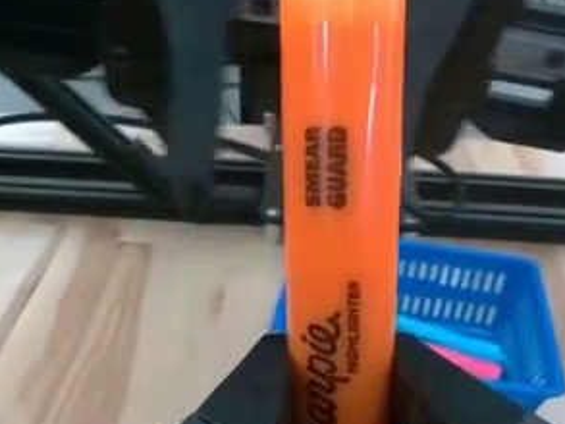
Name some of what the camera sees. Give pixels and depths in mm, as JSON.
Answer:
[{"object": "orange Sharpie highlighter", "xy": [338, 187], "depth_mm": 85}]

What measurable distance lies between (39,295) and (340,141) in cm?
39.5

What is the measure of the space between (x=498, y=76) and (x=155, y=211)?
0.374 meters

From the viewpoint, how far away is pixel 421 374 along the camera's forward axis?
87 millimetres

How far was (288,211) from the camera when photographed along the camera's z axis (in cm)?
9.0

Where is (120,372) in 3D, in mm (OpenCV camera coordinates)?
(-99, 98, 377)

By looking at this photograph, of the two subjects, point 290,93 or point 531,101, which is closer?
point 290,93

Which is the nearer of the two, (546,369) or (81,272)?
(546,369)

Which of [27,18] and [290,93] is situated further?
[27,18]

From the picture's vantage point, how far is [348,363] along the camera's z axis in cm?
8.9

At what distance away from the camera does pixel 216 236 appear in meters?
0.498

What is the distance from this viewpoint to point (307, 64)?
3.30 inches

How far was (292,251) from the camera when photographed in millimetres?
90

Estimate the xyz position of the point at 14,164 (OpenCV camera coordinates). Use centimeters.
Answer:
(-23.3, -4.1, 54.5)

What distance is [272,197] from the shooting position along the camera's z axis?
0.494 m

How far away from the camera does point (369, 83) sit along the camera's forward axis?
8.3cm

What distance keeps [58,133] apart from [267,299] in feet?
0.994

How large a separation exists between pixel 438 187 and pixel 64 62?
407 millimetres
